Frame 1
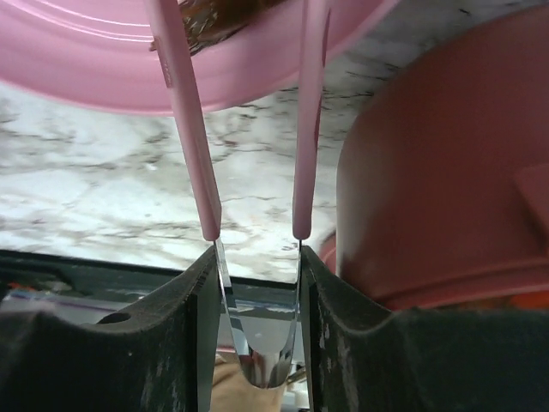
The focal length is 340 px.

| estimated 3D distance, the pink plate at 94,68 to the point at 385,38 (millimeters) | 112 |
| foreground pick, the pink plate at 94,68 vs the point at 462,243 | point at 462,243 |
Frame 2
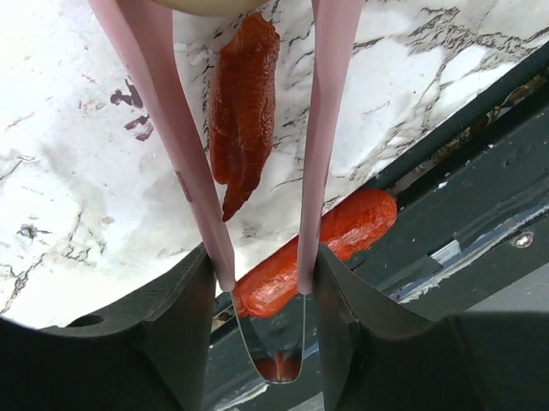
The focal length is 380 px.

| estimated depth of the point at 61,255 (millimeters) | 157 |
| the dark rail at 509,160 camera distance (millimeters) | 171 |
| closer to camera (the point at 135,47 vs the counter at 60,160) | point at 135,47 |
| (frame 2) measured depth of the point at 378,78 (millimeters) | 129 |
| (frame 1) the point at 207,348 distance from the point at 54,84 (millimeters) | 111 |
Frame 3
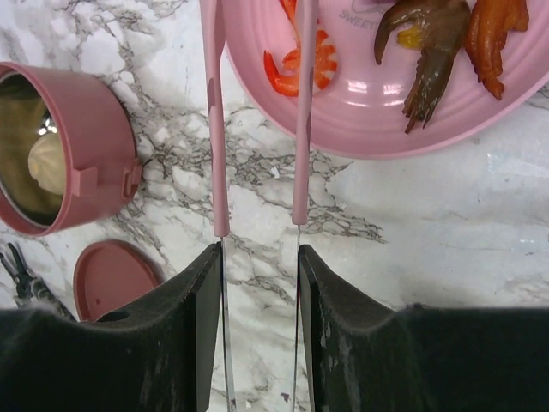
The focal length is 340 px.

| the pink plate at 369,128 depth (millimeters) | 208 |
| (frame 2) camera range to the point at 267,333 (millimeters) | 233 |
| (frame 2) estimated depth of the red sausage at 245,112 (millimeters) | 108 |
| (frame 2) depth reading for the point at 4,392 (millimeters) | 37 |
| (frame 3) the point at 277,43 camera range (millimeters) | 222 |
